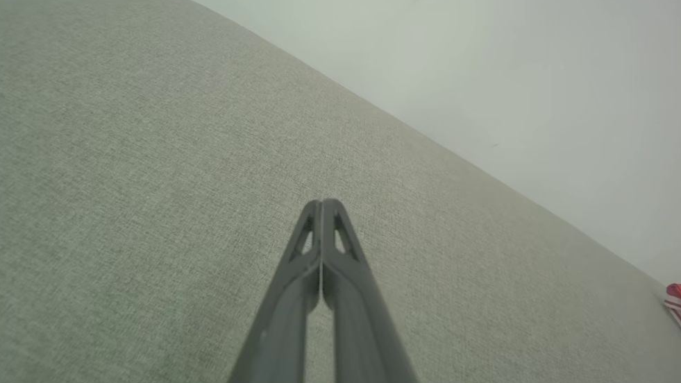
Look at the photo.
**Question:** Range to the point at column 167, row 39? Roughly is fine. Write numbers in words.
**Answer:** Twelve inches.

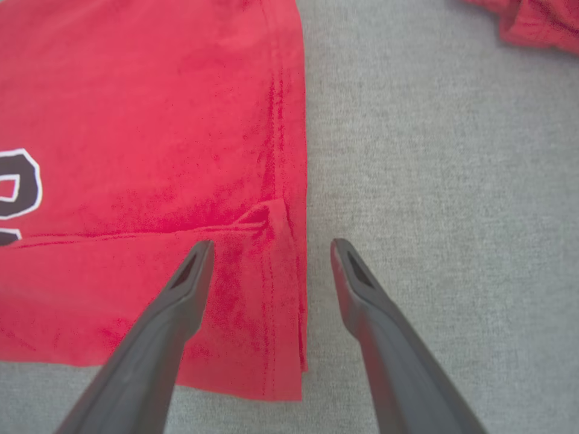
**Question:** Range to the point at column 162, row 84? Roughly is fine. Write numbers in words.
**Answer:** Seven inches.

